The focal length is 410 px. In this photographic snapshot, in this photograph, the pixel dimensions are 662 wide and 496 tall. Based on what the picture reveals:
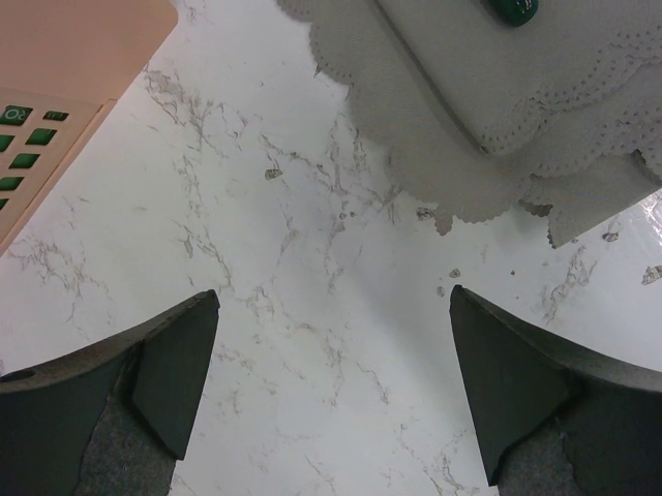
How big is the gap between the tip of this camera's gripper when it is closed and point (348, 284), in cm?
7.3

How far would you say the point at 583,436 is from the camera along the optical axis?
69 millimetres

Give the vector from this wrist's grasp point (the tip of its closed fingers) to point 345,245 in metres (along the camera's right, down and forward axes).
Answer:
(0.007, -0.021, 0.069)

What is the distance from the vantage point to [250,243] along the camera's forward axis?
0.234m

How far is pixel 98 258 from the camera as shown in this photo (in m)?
0.268

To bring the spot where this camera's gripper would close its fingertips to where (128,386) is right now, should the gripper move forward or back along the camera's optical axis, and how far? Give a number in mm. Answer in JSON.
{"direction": "back", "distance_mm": 63}

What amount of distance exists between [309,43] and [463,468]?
242mm

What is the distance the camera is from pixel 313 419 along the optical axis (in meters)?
0.245

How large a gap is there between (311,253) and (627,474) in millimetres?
176

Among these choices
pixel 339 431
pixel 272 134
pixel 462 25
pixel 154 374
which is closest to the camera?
pixel 154 374

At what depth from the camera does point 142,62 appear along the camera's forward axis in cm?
22.9

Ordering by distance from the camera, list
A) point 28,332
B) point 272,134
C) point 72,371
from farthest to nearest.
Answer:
point 28,332
point 272,134
point 72,371

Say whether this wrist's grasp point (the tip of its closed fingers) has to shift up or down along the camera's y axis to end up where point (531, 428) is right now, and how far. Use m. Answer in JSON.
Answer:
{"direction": "down", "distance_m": 0.020}

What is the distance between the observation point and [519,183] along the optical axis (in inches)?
6.79

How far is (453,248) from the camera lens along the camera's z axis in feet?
0.665

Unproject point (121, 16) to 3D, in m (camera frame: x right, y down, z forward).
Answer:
(-0.104, -0.113, 0.195)

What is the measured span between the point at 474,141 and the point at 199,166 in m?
0.151

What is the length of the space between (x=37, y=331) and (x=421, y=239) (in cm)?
28.7

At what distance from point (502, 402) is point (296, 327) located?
0.487 ft

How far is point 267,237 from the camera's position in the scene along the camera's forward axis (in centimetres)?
23.0

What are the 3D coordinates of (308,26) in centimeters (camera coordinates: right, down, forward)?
(-1.4, -11.2, 20.2)

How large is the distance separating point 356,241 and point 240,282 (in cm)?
7.6

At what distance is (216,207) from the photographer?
0.236 metres

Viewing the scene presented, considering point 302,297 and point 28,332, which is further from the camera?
point 28,332

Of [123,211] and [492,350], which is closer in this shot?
[492,350]

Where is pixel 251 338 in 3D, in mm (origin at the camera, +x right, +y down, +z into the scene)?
(-52, 54, 246)
